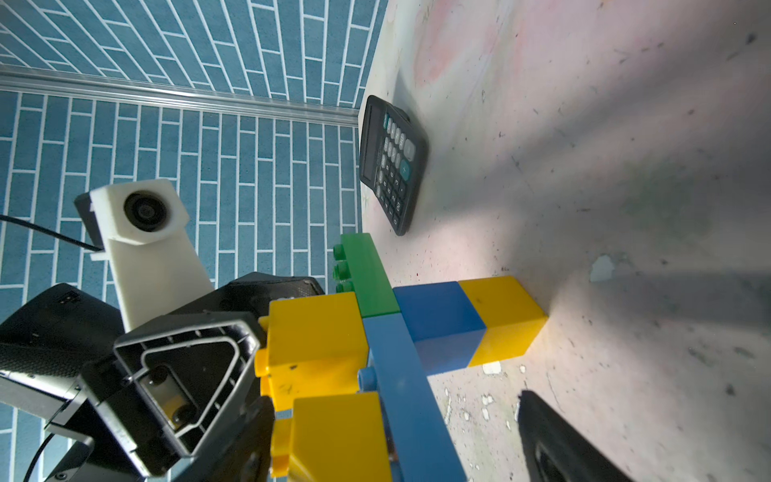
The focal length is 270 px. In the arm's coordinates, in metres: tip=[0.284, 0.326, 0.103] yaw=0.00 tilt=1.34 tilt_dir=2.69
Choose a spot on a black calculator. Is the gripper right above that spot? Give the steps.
Black calculator: pixel (392, 163)
Going straight down, the gripper lands at: (391, 404)
Gap right in the picture ≈ -0.235 m
Gap up in the picture ≈ 0.144 m
Picture right, in the arm's axes = (cos(yaw), sin(yaw)) = (cos(0.00), sin(0.00)) = (1.000, 0.000)
Picture up, in the arm's axes = (-sin(yaw), cos(yaw)) = (0.000, 1.000)
Move = gap right · picture right + gap up · picture up = -0.235 · (1.000, 0.000) + 0.144 · (0.000, 1.000) = (-0.235, 0.144) m
Goal = tip + move = (0.284, 0.326) + (-0.235, 0.144) = (0.049, 0.470) m
Length of the move = √((-0.235)² + 0.144²) = 0.276 m
Lined up (within 0.02 m)? 0.276 ≥ 0.02, so no
